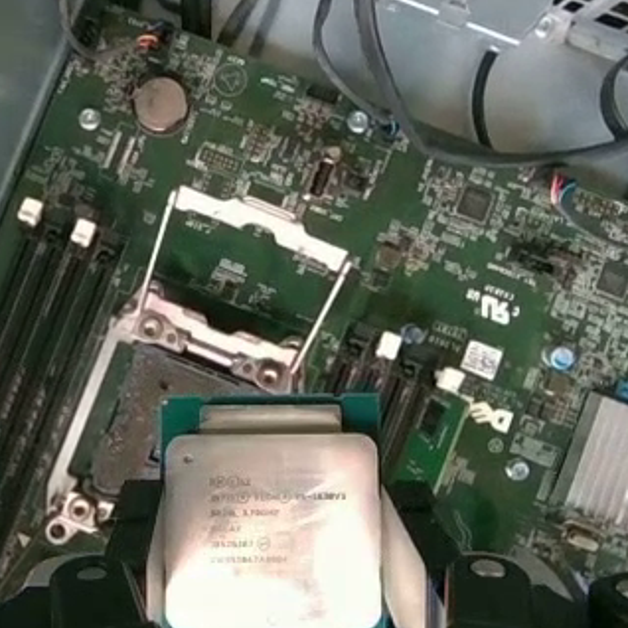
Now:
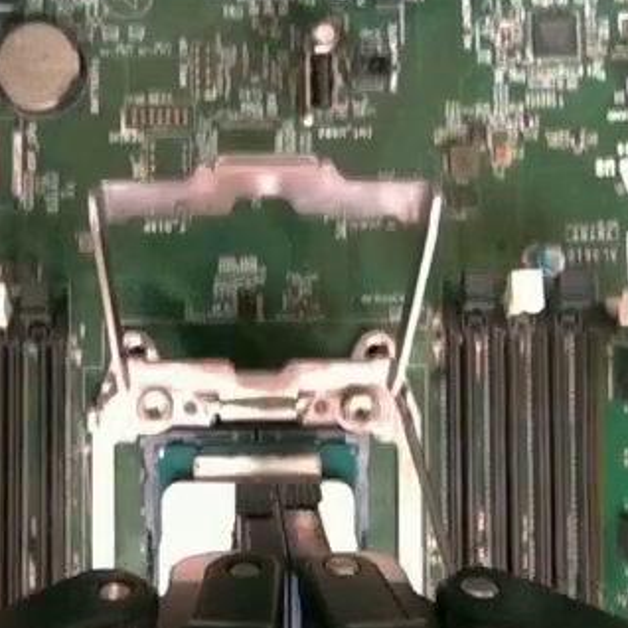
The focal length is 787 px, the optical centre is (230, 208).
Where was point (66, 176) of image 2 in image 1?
[151, 174]
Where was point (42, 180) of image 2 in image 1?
[136, 171]
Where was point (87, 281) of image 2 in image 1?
[141, 240]
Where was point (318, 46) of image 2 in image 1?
[327, 158]
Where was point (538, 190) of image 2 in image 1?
[426, 292]
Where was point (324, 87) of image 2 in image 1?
[321, 183]
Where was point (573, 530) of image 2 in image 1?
hidden
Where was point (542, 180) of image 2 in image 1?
[431, 287]
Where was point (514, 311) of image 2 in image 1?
[378, 354]
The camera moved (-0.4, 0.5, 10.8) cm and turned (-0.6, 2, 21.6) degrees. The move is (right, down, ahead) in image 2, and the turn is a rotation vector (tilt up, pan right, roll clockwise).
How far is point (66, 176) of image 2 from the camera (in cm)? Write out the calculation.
Same point in image 1: (151, 174)
Lens distortion: small
Corrected for the turn = (151, 174) rotated by (0.6, -2, -21.6) degrees = (115, 203)
Shift in x = 115 - 66 = 49 px
Pixels from centre = 115 - 230 = -115 px
Depth = (focal length * move right - pixels from centre * move ahead) / shift = (787 * (-0.4) - (-115) * 10.8) / 49 = (-314.8 - (-1242)) / 49 = 927.2 / 49 = 18.9 cm
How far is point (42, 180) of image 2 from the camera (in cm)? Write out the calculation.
Same point in image 1: (136, 171)
Lens distortion: small
Corrected for the turn = (136, 171) rotated by (0.6, -2, -21.6) degrees = (100, 205)
Shift in x = 100 - 42 = 58 px
Pixels from centre = 100 - 230 = -130 px
Depth = (focal length * move right - pixels from centre * move ahead) / shift = (787 * (-0.4) - (-130) * 10.8) / 58 = (-314.8 - (-1404)) / 58 = 1089.2 / 58 = 18.8 cm
